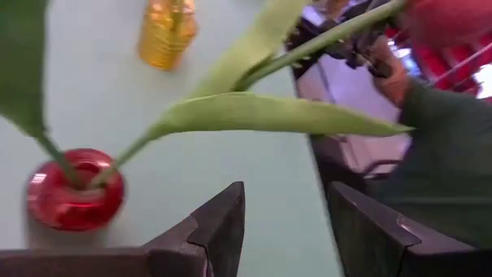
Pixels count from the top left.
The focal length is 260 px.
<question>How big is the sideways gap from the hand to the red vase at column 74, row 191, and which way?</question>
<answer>Around 0.116 m to the left.</answer>
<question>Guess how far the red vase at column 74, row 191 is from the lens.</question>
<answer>Roughly 0.146 m from the viewpoint.</answer>
